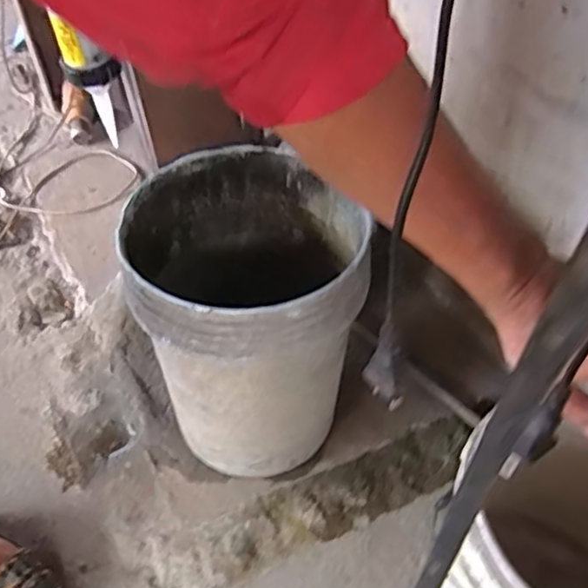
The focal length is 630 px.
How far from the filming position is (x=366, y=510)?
911 millimetres

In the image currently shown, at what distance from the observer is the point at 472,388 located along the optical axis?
1.037m

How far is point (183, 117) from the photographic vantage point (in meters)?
0.809

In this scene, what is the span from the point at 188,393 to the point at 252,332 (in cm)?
18.7

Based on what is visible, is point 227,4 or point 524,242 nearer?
point 227,4

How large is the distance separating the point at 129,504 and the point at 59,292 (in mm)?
487

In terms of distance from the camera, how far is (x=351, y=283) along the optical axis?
707 millimetres

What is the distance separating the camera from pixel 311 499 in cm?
91.5

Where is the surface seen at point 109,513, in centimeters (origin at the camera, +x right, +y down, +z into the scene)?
(-27.7, 32.9, 90.5)

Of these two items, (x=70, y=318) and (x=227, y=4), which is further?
(x=70, y=318)

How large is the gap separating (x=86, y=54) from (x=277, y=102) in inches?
18.26

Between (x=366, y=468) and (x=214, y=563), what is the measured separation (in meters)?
0.269

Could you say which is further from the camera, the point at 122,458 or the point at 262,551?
the point at 122,458

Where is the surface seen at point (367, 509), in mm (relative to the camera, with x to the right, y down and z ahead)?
(111, 323, 913)

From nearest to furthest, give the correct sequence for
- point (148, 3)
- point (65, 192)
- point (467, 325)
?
point (148, 3) < point (467, 325) < point (65, 192)

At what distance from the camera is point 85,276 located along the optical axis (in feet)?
4.055

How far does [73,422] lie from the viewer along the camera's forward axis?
102.0 cm

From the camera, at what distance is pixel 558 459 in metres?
0.860

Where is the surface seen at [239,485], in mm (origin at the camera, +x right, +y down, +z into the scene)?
(-83, 291, 926)

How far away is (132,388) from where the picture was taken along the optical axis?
3.446 feet

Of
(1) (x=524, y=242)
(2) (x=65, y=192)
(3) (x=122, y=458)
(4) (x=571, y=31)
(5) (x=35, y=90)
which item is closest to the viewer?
(1) (x=524, y=242)

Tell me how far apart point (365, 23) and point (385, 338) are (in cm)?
17.6

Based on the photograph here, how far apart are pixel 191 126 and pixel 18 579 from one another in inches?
24.91
